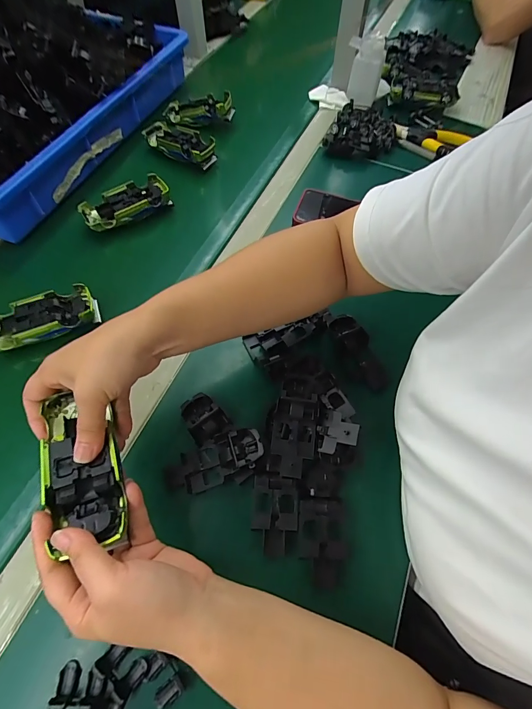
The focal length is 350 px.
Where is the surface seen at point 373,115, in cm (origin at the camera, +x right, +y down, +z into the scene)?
(19.5, -43.5, 63.5)

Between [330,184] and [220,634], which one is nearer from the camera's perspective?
[220,634]

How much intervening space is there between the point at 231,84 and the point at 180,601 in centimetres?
116.9

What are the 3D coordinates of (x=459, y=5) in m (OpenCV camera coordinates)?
(0.486, -0.878, 0.877)

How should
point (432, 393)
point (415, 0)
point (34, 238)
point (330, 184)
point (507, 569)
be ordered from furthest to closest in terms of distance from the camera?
point (415, 0) > point (330, 184) > point (34, 238) > point (432, 393) > point (507, 569)

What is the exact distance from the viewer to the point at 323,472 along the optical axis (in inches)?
13.89

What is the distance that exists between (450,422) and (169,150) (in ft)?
1.938

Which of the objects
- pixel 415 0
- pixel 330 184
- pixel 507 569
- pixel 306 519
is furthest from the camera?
pixel 415 0

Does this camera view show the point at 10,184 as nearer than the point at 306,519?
No

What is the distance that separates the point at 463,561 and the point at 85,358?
30.3cm

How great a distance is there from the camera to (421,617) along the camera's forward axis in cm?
32.5

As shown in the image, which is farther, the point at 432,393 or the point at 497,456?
the point at 432,393

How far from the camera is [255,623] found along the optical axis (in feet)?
0.787

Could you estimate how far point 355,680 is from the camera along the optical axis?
0.237 metres

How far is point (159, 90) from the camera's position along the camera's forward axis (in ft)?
2.042

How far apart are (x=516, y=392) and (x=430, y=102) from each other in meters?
0.686

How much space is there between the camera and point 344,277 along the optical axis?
0.334 m

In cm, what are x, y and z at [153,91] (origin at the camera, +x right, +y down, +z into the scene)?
(-19.6, -45.9, 60.8)

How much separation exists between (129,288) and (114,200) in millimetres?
130

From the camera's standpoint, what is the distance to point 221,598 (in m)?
0.242

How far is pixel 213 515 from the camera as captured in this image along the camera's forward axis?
344 mm

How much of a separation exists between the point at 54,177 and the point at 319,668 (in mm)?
637

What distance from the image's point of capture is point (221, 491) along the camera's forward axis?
354 mm
